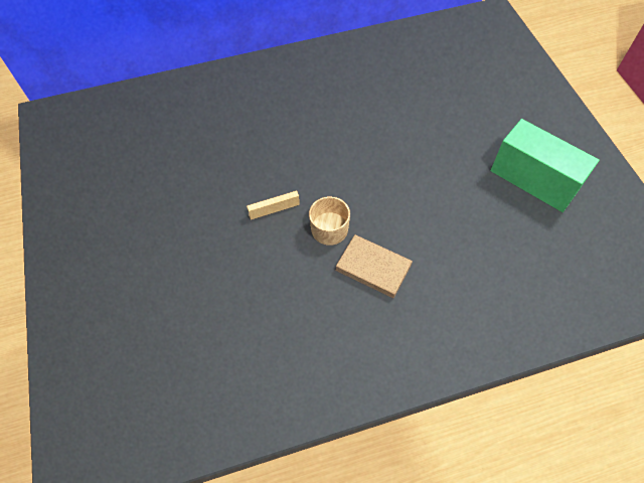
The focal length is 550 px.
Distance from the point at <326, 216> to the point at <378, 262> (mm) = 98
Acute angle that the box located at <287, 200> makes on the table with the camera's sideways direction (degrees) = 20
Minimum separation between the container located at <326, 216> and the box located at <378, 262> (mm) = 11
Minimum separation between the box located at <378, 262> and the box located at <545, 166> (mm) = 191
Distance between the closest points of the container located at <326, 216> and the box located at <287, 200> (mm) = 31
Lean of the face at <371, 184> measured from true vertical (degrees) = 90
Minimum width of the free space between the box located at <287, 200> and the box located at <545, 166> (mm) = 270
